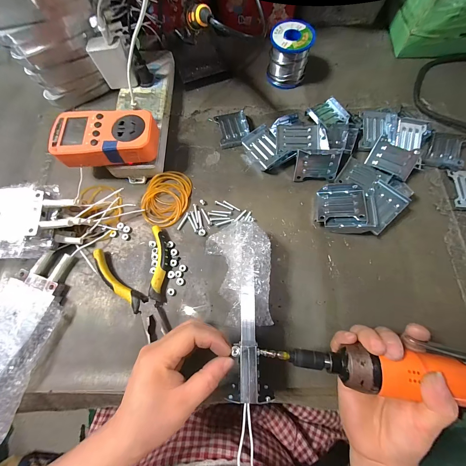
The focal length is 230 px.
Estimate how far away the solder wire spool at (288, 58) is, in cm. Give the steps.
Edge pixels: (299, 20), (278, 88)
True span: about 11.6 cm
Span in pixels = sqrt((299 - 278)^2 + (88 - 20)^2) = 71 px
Depth = focal length * true span / span in pixels = 230 * 11.6 / 71 = 37.6 cm
